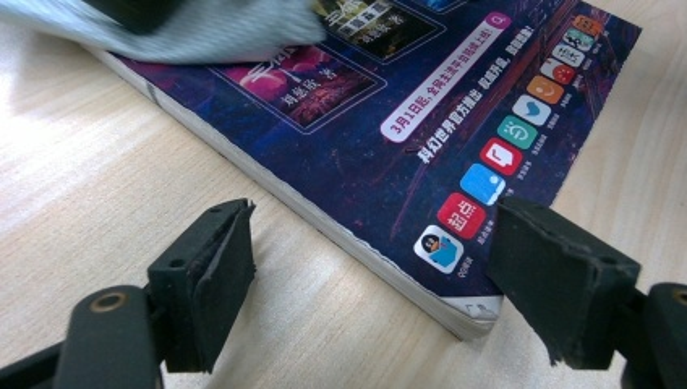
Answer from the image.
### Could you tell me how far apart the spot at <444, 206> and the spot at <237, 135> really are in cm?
Estimated: 7 cm.

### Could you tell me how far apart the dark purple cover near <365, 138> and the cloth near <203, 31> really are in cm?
Estimated: 8 cm.

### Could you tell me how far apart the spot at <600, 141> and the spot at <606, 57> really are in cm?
Estimated: 4 cm.

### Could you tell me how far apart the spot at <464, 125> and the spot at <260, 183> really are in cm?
Estimated: 8 cm.

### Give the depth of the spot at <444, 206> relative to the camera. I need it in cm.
Close to 11 cm.

